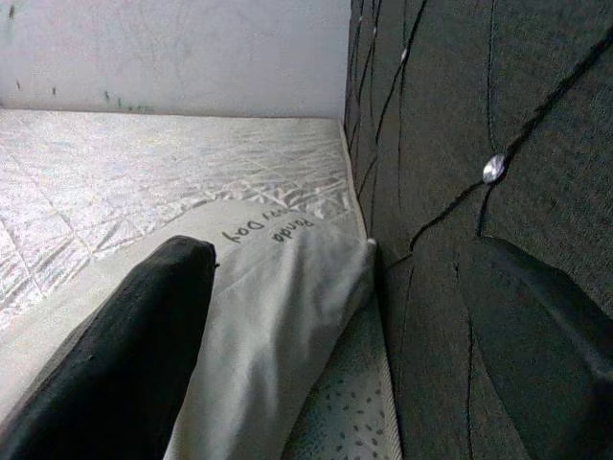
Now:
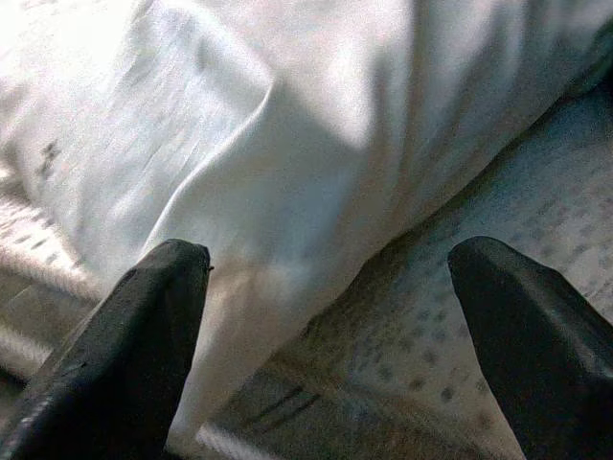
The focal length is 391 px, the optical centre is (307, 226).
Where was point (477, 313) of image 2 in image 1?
on the gripper
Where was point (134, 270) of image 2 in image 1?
on the gripper
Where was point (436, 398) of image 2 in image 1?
out of view
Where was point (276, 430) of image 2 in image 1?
out of view
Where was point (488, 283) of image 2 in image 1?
on the gripper
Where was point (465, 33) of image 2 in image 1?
[222, 448]
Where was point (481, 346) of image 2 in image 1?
on the gripper
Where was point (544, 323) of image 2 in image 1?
on the gripper
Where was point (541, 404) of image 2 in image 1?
on the gripper
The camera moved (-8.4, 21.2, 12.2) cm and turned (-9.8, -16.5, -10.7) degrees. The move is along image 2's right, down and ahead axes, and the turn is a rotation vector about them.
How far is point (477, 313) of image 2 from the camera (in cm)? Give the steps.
Same point in image 1: it moves with the camera, so can't triangulate
Depth ~ 9.2 cm
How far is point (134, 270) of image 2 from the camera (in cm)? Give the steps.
Same point in image 1: it moves with the camera, so can't triangulate
Depth ~ 7.8 cm
